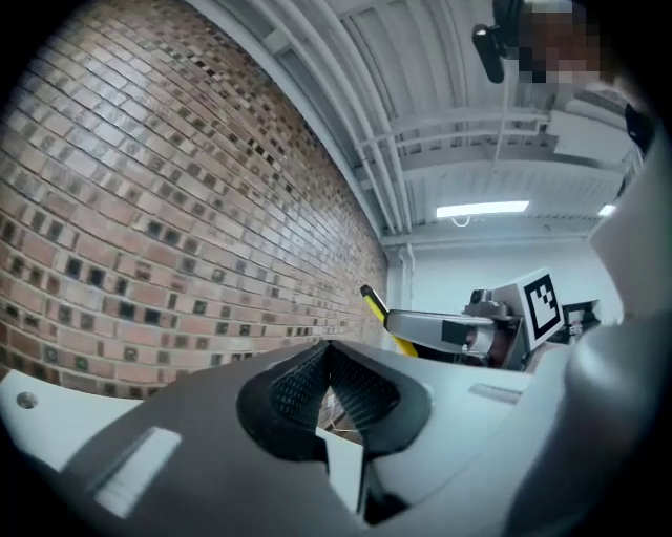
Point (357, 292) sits 63.9 inches from the camera.
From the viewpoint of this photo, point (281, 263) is 30.0 inches away.
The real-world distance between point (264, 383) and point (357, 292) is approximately 63.6 inches.
